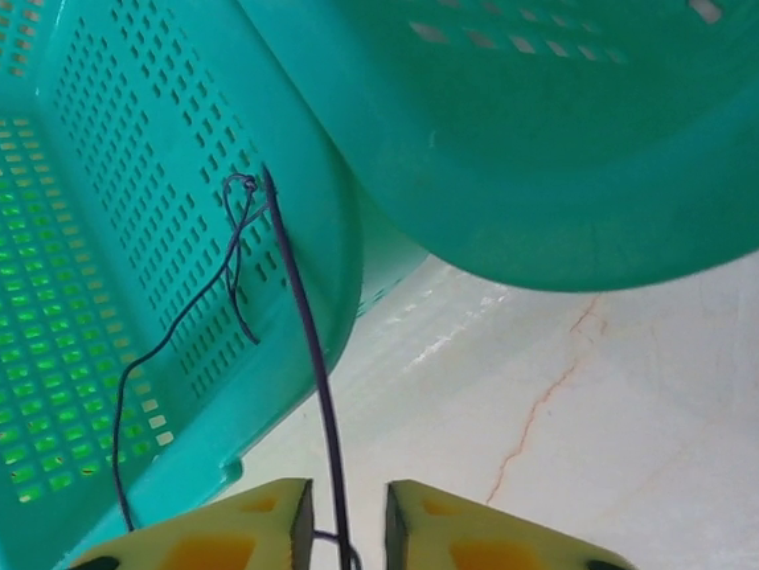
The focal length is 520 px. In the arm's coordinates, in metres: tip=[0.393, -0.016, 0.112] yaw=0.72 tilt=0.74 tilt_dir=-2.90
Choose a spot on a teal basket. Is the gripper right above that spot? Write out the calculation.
Teal basket: pixel (87, 126)
Where the gripper would land: (538, 387)
Gap right in the image ≈ -0.284 m
Gap up in the image ≈ 0.117 m
Image right, in the arm's axes = (cos(yaw), sin(yaw)) = (cos(0.72), sin(0.72)) = (0.752, 0.659)
Image up, in the arm's axes = (-sin(yaw), cos(yaw)) = (-0.659, 0.752)
Move = gap right × image right + gap up × image up = -0.284 × (0.752, 0.659) + 0.117 × (-0.659, 0.752) = (-0.291, -0.099) m
New position = tip + move = (0.393, -0.016) + (-0.291, -0.099) = (0.102, -0.115) m
Length of the move = √((-0.291)² + (-0.099)²) = 0.307 m
Lined up (within 0.02 m)? 0.307 ≥ 0.02, so no
